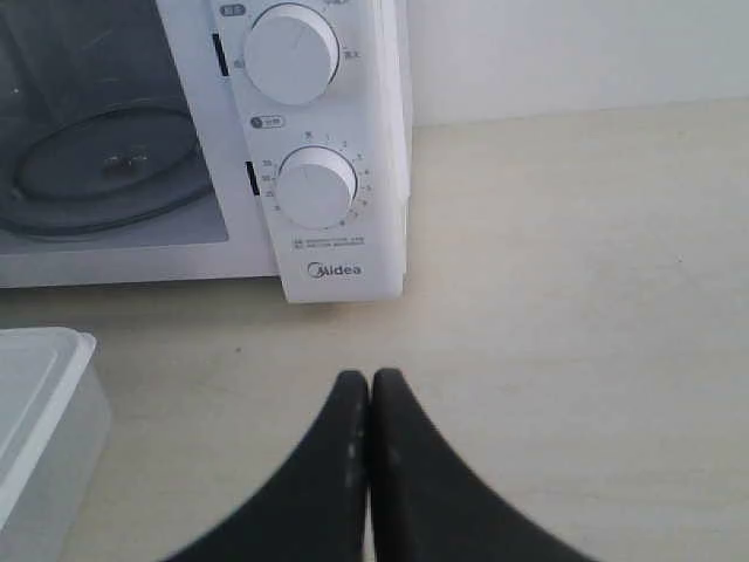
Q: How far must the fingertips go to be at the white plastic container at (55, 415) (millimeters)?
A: around 233 millimetres
